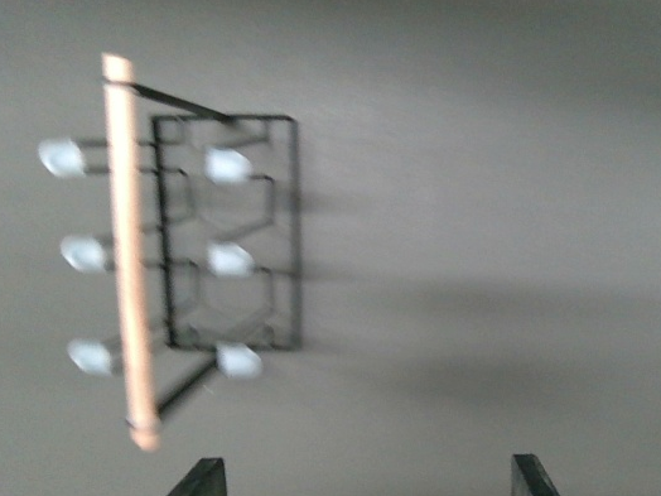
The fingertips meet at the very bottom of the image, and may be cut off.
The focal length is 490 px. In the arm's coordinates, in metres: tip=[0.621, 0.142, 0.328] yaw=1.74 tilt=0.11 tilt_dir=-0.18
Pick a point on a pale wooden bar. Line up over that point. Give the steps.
Pale wooden bar: pixel (130, 248)
Where the gripper would land: (402, 303)
Offset right in the picture ≈ -0.155 m
Offset up in the picture ≈ 0.072 m
Picture right, in the arm's axes = (cos(yaw), sin(yaw)) = (cos(1.74), sin(1.74)) = (-0.168, 0.986)
Picture up, in the arm's axes = (-sin(yaw), cos(yaw)) = (-0.986, -0.168)
Move = offset right × picture right + offset up × picture up = -0.155 × (-0.168, 0.986) + 0.072 × (-0.986, -0.168) = (-0.045, -0.165) m
Goal = tip + move = (0.621, 0.142) + (-0.045, -0.165) = (0.576, -0.023) m
Distance to move = √((-0.045)² + (-0.165)²) = 0.171 m
Lined up already (within 0.02 m)? 0.171 ≥ 0.02, so no
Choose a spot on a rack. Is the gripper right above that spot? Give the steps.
Rack: pixel (233, 235)
Where the gripper would land: (402, 303)
Offset right in the picture ≈ -0.163 m
Offset up in the picture ≈ 0.071 m
Picture right, in the arm's axes = (cos(yaw), sin(yaw)) = (cos(1.74), sin(1.74)) = (-0.168, 0.986)
Picture up, in the arm's axes = (-sin(yaw), cos(yaw)) = (-0.986, -0.168)
Move = offset right × picture right + offset up × picture up = -0.163 × (-0.168, 0.986) + 0.071 × (-0.986, -0.168) = (-0.043, -0.173) m
Goal = tip + move = (0.621, 0.142) + (-0.043, -0.173) = (0.578, -0.031) m
Distance to move = √((-0.043)² + (-0.173)²) = 0.178 m
Lined up (within 0.02 m)? 0.178 ≥ 0.02, so no
